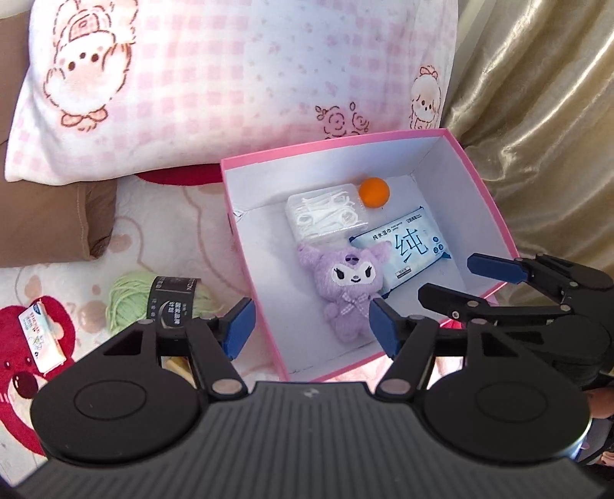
When the pink box at x=492, y=209 and the green yarn skein at x=131, y=303 are compared by camera distance, the farther is the pink box.
Of the orange sponge at x=374, y=193 and the pink checked pillow at x=230, y=85, the one with the larger depth is the orange sponge.
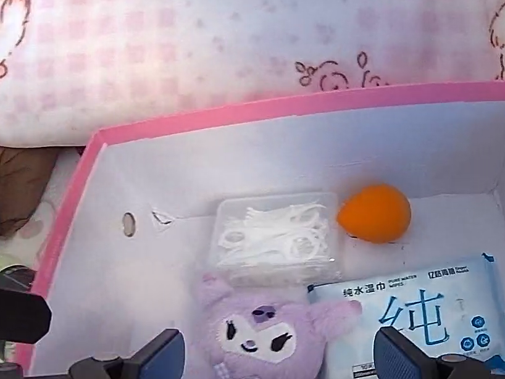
When the purple plush at x=255, y=363 and the orange sponge at x=374, y=215 are compared by camera distance, the farther is the orange sponge.
